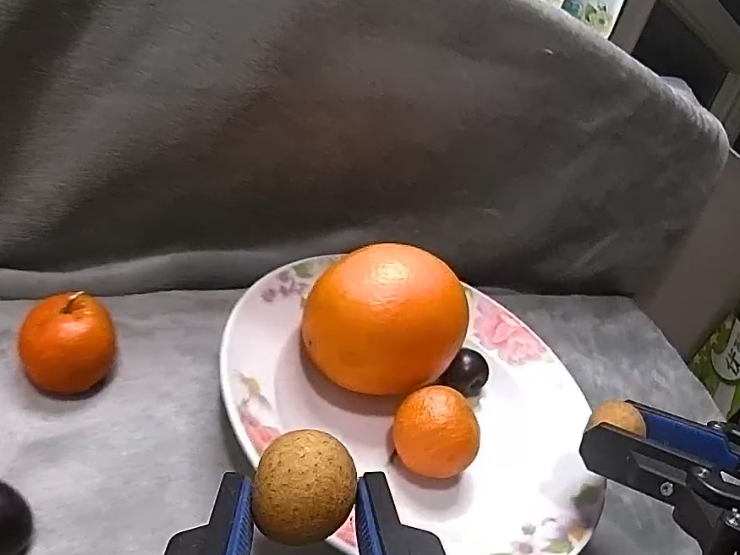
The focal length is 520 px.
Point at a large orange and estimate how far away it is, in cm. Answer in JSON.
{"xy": [387, 313], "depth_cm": 19.6}
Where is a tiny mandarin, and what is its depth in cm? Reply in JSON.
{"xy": [434, 431], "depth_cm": 19.2}
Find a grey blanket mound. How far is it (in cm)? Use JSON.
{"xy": [110, 64], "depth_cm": 17.7}
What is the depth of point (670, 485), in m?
0.135
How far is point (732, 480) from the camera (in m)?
0.120
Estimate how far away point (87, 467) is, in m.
0.174
